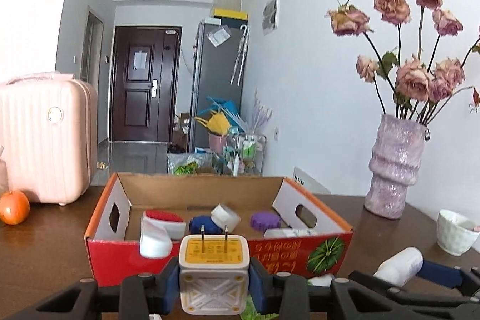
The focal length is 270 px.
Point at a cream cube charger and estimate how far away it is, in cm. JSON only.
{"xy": [213, 276], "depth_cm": 12.5}
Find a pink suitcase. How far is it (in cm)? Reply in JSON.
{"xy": [42, 117], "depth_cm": 37.5}
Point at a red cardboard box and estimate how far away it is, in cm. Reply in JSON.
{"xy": [114, 228], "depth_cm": 34.8}
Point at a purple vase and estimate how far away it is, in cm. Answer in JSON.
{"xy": [400, 142], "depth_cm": 48.7}
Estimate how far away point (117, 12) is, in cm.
356.2
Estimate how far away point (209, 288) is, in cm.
12.8
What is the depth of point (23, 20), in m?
1.740
